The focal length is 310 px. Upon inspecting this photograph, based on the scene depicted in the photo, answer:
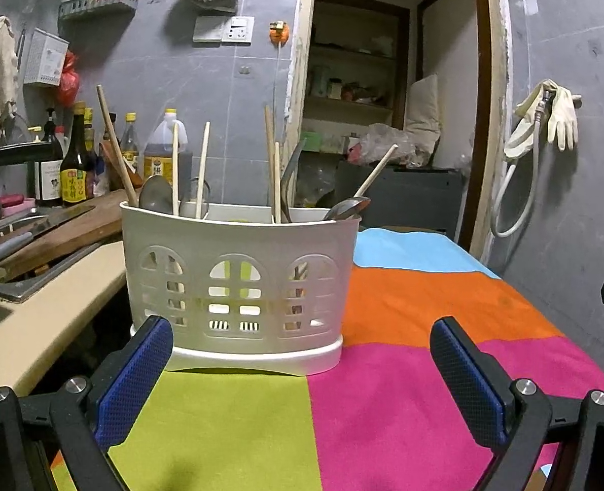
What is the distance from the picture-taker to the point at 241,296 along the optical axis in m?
0.213

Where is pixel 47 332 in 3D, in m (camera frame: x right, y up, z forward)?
(-0.238, -0.086, 0.212)

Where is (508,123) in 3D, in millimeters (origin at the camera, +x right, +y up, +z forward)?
(722, 415, 848)

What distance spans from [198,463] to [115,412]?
0.115 m

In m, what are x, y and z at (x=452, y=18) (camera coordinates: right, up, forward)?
(0.865, 1.275, 1.266)

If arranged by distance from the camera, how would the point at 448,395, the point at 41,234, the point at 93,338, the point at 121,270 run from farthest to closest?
the point at 41,234
the point at 121,270
the point at 93,338
the point at 448,395

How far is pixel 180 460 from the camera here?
142 mm

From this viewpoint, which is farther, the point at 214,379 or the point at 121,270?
the point at 121,270

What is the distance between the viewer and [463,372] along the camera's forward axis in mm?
81

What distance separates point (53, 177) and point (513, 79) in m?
1.463

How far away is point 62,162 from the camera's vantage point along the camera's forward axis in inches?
23.06

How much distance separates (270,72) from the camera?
30.23 inches

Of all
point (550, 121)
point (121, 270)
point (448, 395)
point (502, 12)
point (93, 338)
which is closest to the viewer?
point (448, 395)

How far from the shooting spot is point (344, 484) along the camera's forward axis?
14.1 cm

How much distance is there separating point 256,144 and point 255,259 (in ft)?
2.280

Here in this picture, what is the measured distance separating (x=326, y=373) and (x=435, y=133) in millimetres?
1683

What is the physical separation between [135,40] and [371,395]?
1.027 meters

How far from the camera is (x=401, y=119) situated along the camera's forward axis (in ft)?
6.413

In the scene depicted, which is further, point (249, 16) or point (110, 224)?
point (249, 16)

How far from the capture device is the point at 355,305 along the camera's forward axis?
0.358m

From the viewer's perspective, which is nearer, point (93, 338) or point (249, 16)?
point (93, 338)

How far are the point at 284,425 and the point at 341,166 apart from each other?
1568mm

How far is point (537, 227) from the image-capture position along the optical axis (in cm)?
83.0
